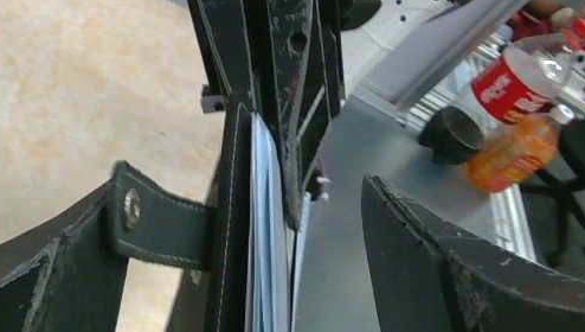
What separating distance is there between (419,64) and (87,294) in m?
0.922

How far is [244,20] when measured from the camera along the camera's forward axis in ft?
0.717

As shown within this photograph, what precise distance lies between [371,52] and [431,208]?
0.401m

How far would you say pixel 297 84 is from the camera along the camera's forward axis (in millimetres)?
221

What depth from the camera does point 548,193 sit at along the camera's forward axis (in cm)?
269.6

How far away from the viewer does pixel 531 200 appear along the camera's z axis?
8.843 feet

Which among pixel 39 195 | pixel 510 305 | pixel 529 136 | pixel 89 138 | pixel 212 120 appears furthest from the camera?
pixel 529 136

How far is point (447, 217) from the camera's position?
0.910m

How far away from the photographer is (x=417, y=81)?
3.224 ft

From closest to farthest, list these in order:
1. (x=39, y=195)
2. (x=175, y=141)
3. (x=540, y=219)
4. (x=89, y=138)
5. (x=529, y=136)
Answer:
(x=39, y=195)
(x=89, y=138)
(x=175, y=141)
(x=529, y=136)
(x=540, y=219)

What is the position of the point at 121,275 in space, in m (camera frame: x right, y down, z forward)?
(-0.046, 0.029, 0.135)

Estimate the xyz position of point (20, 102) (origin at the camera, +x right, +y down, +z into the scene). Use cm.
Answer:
(-33.2, -7.7, 59.3)

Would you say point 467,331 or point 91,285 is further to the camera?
point 91,285

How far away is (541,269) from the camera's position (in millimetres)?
87

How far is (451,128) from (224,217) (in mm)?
833

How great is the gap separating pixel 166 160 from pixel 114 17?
10.50 inches

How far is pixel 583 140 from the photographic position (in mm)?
2429

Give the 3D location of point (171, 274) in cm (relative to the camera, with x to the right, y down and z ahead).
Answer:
(-13.9, 12.2, 58.4)

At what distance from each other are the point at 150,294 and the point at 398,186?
0.480m

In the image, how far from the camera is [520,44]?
2.799 feet

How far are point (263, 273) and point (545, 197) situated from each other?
2890 mm

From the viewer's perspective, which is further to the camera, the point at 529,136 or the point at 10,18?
the point at 529,136

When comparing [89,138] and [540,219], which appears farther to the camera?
[540,219]
